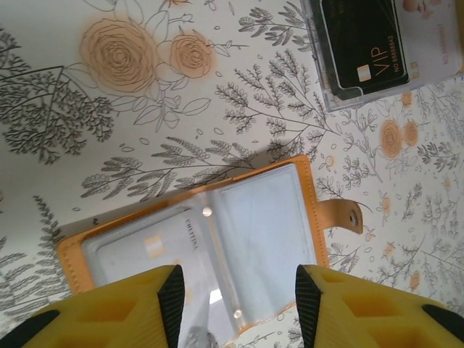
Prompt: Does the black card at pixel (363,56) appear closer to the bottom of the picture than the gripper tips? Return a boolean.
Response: False.

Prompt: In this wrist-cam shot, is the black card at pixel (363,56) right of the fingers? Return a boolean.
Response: true

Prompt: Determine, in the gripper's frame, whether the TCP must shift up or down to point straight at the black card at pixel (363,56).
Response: For pointing at the black card at pixel (363,56), the required vertical shift in gripper coordinates is up.

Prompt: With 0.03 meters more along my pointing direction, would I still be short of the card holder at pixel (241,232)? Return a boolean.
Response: true

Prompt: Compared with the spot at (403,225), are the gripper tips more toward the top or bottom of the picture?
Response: The gripper tips are closer to the bottom edge than the spot at (403,225).

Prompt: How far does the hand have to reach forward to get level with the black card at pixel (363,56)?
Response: About 0.159 meters along the axis.

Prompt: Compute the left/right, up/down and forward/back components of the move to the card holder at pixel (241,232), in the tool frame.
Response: The gripper should go 0.002 meters to the right, 0.037 meters down and 0.073 meters forward.

